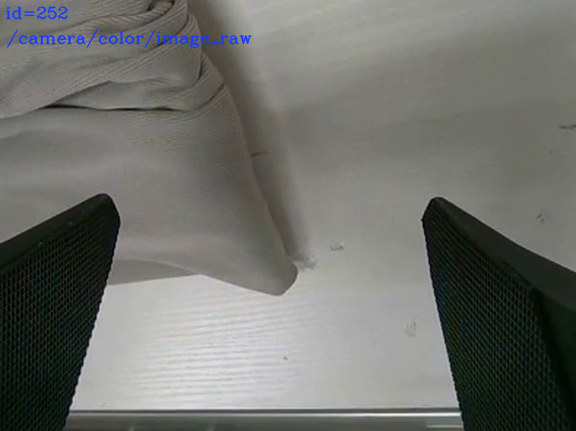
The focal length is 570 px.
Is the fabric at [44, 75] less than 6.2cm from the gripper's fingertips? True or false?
false
